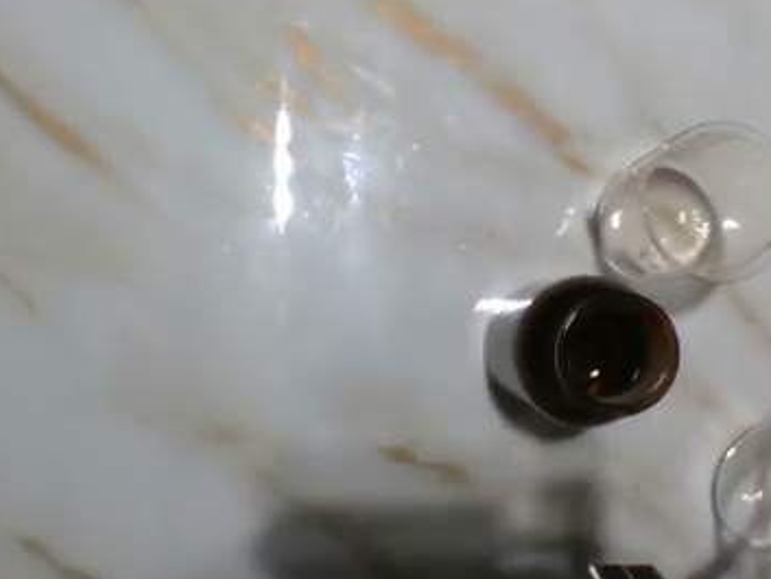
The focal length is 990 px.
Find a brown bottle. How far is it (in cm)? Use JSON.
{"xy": [582, 337], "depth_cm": 33.4}
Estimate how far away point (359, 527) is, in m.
0.419
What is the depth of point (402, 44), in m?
0.412
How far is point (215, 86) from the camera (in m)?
0.402
